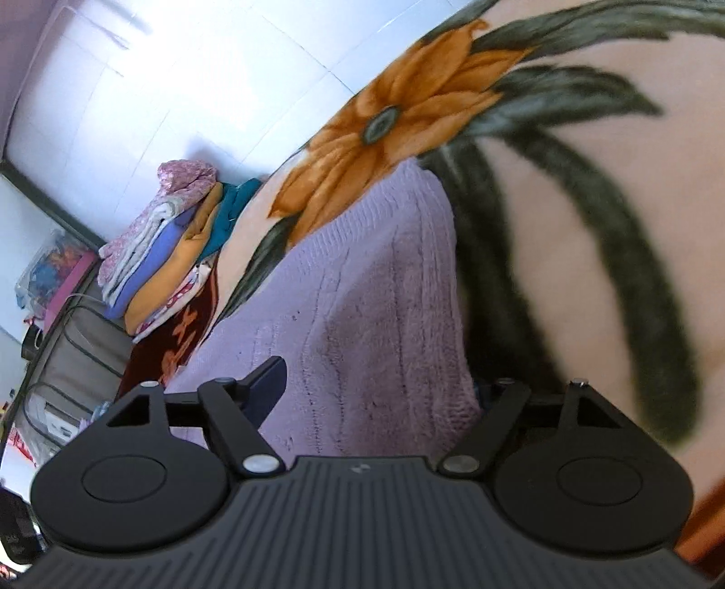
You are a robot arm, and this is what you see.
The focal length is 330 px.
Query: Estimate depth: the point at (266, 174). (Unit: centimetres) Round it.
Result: Roughly 82 centimetres.
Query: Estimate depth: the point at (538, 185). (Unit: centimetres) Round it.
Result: Roughly 16 centimetres.
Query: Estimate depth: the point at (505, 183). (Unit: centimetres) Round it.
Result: Roughly 18 centimetres.
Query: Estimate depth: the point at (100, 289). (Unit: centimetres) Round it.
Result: Roughly 82 centimetres.
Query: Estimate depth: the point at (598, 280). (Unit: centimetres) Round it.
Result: Roughly 12 centimetres.
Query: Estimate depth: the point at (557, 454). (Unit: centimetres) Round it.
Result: Roughly 5 centimetres.
